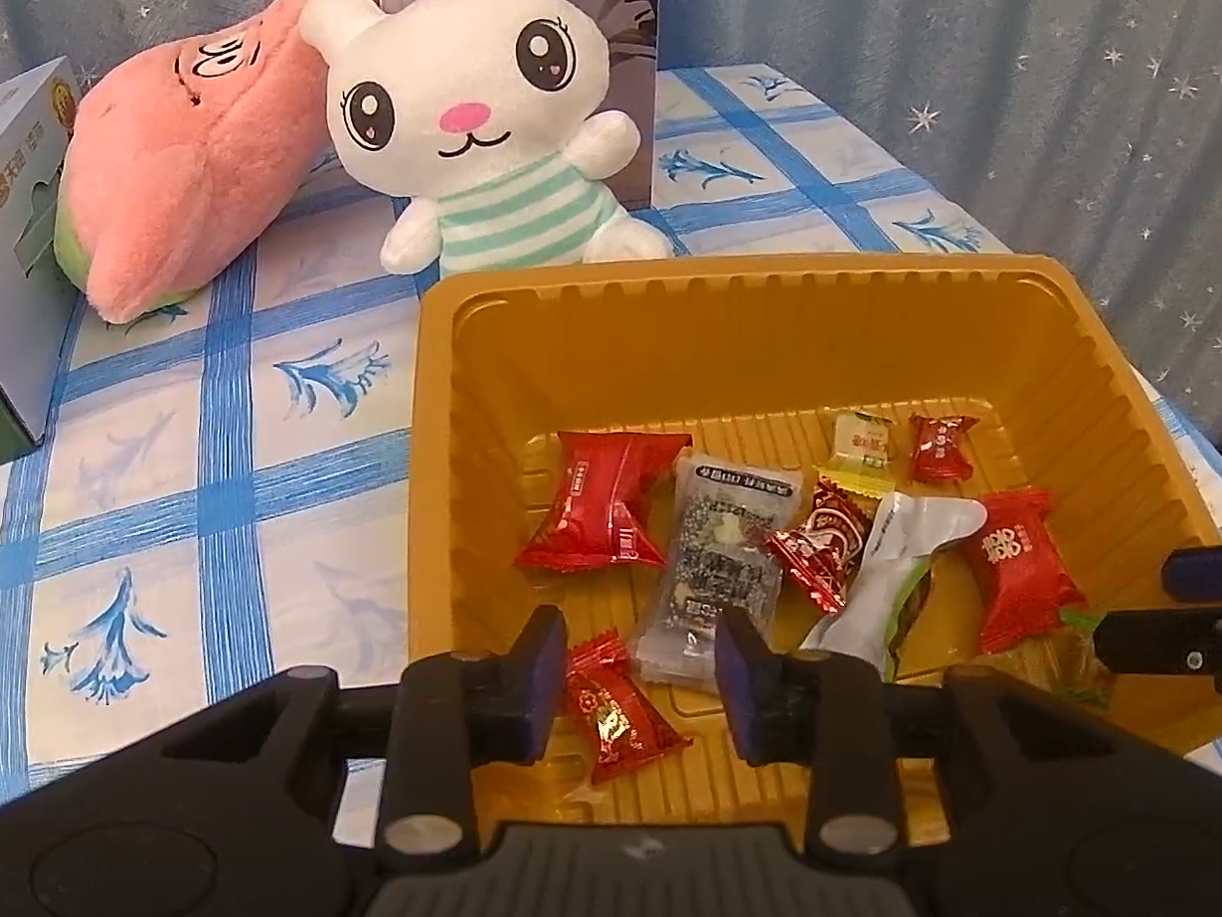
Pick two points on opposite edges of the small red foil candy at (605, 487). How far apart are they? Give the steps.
Actual size ≈ 5.0 cm
Edges: (588, 568), (618, 433)
Size in pixels = √((618 − 588)² + (568 − 433)²) = 138 px
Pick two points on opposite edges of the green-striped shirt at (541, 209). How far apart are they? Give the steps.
Actual size ≈ 7.6 cm
Edges: (440, 219), (617, 202)
Size in pixels = √((617 − 440)² + (219 − 202)²) = 178 px
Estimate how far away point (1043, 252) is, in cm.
78.6
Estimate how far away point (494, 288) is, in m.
0.26
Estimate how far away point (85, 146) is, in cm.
28.2
